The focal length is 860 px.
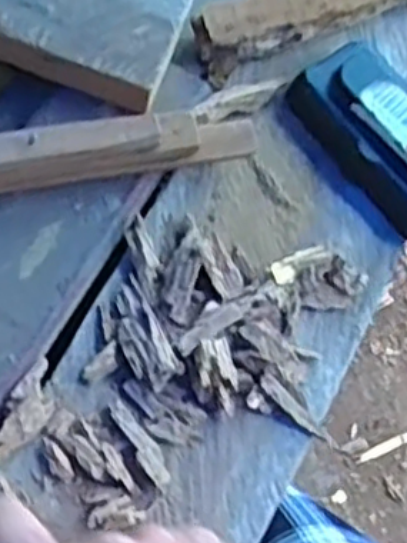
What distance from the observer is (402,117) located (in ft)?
1.42

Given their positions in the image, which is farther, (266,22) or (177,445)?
(266,22)

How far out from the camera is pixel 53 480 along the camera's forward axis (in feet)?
1.23

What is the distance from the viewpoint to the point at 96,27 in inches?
16.71

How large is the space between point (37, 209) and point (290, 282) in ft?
0.41

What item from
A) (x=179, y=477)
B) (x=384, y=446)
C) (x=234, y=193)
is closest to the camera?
(x=179, y=477)

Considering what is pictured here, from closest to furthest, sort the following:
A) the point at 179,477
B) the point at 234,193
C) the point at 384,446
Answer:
the point at 179,477 → the point at 234,193 → the point at 384,446

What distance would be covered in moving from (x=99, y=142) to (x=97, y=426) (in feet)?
0.42

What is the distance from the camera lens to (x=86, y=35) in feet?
1.38

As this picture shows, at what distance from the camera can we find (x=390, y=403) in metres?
1.11

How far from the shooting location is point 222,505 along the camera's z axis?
1.260 feet

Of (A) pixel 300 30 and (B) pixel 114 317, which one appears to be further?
(A) pixel 300 30

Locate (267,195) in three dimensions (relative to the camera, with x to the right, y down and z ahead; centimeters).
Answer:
(3.1, -3.7, 43.8)

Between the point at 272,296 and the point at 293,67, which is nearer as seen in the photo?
the point at 272,296

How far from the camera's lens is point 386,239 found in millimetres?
442

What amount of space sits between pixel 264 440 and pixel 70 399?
9.2 cm

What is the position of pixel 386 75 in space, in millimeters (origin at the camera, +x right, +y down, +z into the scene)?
(88, -95, 441)

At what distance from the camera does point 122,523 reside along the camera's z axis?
14.49 inches

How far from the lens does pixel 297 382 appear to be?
405 millimetres

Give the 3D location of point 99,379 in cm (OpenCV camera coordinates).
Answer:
(-4.8, 5.0, 39.2)

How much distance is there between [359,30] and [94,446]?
0.858 feet

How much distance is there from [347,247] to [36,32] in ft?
0.60

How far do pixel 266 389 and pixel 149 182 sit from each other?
0.12 m
